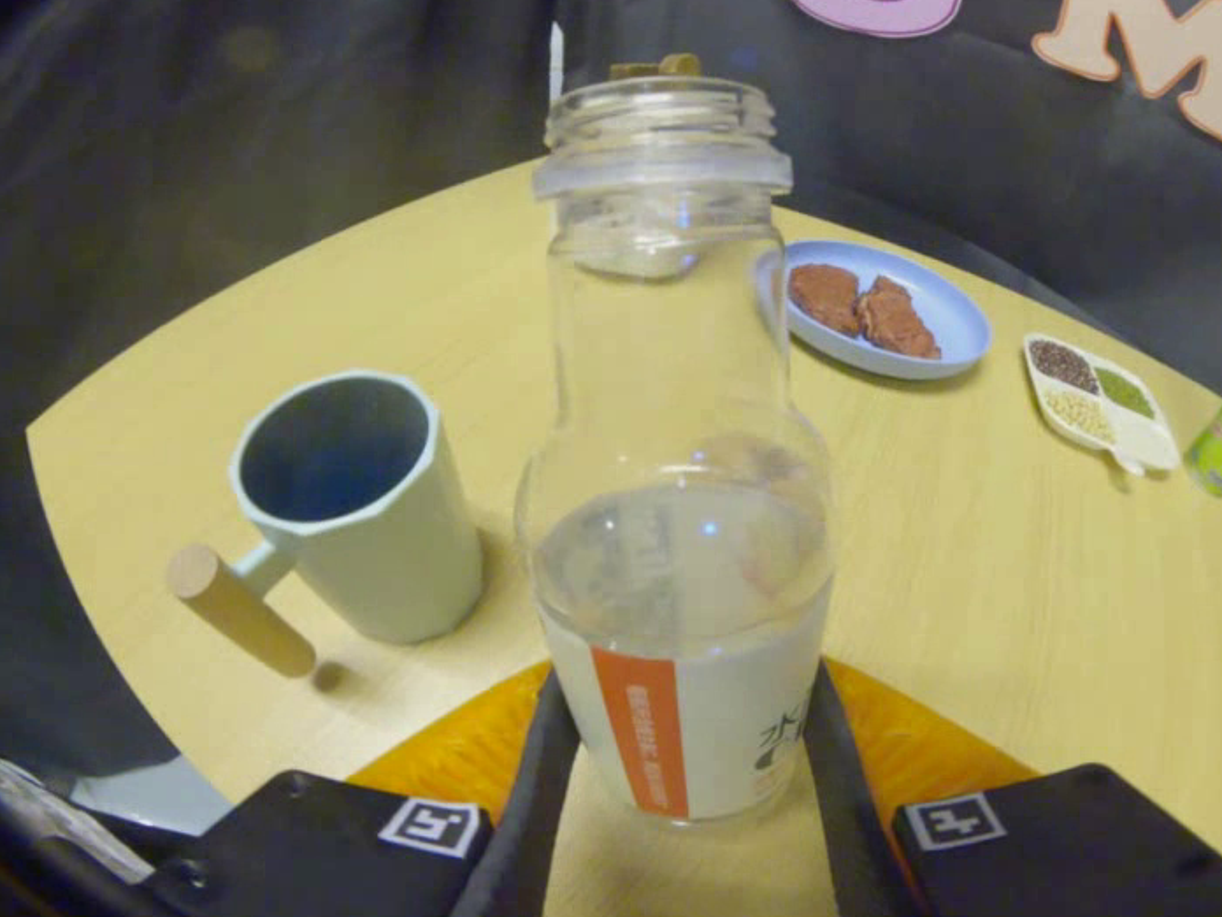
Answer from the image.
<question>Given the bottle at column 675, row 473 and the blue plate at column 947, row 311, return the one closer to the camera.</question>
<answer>Going with the bottle.</answer>
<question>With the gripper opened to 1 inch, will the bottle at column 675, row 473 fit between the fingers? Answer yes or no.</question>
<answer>no</answer>
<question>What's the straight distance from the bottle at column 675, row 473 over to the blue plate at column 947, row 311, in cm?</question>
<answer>~47 centimeters</answer>
